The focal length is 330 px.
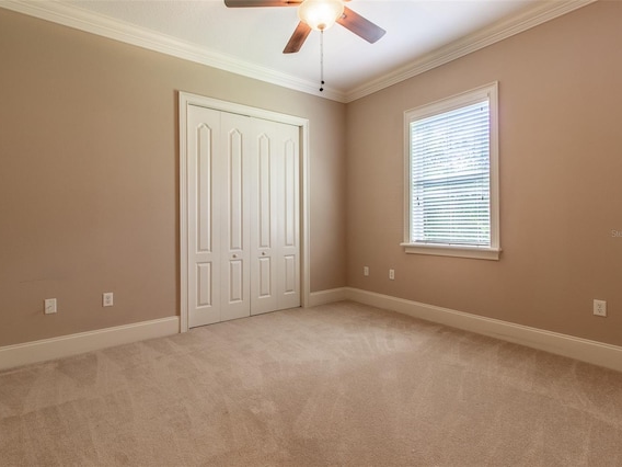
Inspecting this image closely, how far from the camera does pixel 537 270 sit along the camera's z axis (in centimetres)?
304

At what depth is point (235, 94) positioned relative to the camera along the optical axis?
3.85 meters

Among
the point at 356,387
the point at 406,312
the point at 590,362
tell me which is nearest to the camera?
the point at 356,387

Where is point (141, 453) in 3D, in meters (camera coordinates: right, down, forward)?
(-0.83, 1.08, 1.62)

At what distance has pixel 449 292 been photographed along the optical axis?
3692 millimetres

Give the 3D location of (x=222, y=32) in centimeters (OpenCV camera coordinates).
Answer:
(-86, -195, 321)

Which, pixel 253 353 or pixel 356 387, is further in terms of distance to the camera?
pixel 253 353

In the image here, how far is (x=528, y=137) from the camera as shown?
3.06m

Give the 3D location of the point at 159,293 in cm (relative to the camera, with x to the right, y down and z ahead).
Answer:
(-154, 61, 334)

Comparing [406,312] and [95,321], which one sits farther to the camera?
[406,312]

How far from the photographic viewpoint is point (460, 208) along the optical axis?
11.8 ft

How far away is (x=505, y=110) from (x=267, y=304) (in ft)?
10.8

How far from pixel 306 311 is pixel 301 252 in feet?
2.56

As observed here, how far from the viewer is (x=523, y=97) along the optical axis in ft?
10.1

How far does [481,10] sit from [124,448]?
4.10m

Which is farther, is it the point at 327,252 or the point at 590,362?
the point at 327,252

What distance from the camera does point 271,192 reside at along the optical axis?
13.8 feet

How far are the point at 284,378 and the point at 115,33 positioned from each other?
134 inches

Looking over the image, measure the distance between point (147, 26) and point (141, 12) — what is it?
231mm

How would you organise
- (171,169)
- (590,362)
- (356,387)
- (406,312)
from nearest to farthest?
1. (356,387)
2. (590,362)
3. (171,169)
4. (406,312)

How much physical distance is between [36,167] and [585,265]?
4560 mm

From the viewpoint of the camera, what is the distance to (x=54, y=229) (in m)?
2.78

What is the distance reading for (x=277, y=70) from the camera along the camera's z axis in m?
4.06
